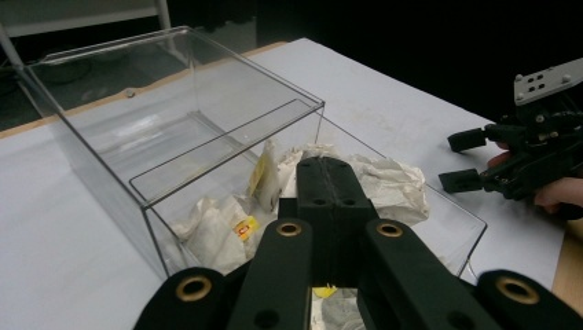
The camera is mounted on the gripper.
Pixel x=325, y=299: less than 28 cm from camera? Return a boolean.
True

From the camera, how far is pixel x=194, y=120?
The depth is 37.1 cm.

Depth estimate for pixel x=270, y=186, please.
It's about 22.3 cm away.

